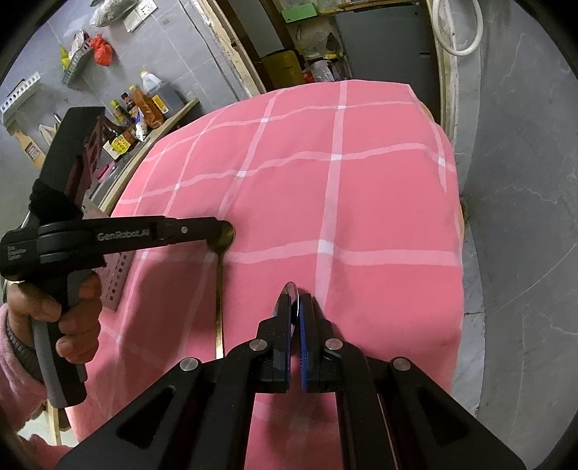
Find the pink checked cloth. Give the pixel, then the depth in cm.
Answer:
[379, 203], 14.6 cm

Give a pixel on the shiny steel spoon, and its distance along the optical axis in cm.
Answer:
[291, 289], 12.3 cm

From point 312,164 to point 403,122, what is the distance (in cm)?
11.0

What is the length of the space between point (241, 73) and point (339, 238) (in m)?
0.794

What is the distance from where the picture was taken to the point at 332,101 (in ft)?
0.797

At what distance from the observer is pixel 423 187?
5.50 inches

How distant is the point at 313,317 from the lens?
3.75 inches

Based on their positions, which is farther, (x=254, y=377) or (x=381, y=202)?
(x=381, y=202)

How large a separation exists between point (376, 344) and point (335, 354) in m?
0.039

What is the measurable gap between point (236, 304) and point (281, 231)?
0.062m

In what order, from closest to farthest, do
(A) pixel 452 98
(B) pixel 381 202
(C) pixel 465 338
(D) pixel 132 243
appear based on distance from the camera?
(D) pixel 132 243 → (B) pixel 381 202 → (A) pixel 452 98 → (C) pixel 465 338

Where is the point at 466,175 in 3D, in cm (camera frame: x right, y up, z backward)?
(79.4, 30.8, -73.2)

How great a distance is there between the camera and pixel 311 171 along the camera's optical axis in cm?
18.7

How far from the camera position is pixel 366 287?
11.8 cm

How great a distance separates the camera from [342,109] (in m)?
0.226

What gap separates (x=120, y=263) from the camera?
220 millimetres

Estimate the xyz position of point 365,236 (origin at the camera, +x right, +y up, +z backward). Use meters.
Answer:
(0.048, 0.004, -0.136)

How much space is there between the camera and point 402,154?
0.160m

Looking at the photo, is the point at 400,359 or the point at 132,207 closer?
the point at 400,359
